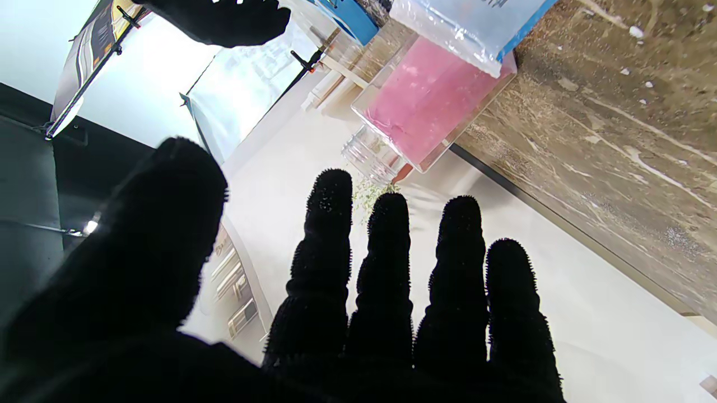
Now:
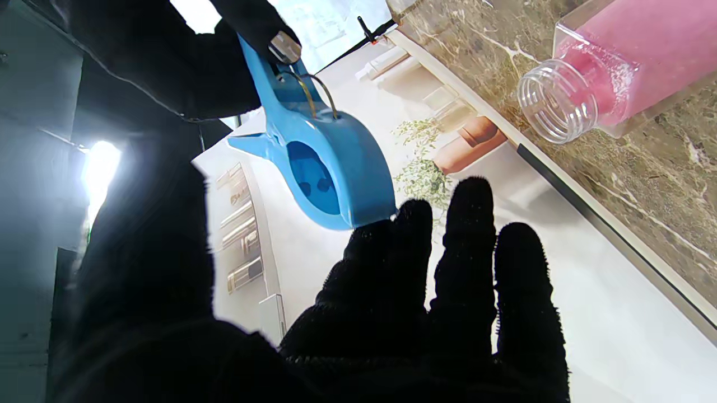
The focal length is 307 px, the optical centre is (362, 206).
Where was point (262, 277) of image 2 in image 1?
[258, 316]
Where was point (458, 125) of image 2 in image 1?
hidden
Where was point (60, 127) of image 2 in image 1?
[47, 218]
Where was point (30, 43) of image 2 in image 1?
out of view
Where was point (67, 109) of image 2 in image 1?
[50, 199]
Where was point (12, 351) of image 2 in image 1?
out of view
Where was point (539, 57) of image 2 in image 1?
hidden
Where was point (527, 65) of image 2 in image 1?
hidden
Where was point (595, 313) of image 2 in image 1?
[537, 277]
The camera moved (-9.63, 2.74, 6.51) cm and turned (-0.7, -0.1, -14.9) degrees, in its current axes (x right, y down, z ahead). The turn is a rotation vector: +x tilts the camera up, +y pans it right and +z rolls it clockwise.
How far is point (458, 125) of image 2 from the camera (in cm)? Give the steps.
Same point in image 1: hidden, so can't triangulate
Depth ≈ 74.4 cm
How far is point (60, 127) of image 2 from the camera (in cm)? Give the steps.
Same point in image 1: (47, 218)
Lens distortion: small
Corrected for the turn = (47, 218) rotated by (0.7, 0.1, 14.9) degrees = (56, 133)
Shift in y = 133 − 127 = 6 px, too small to triangulate
Depth ≈ 240.7 cm
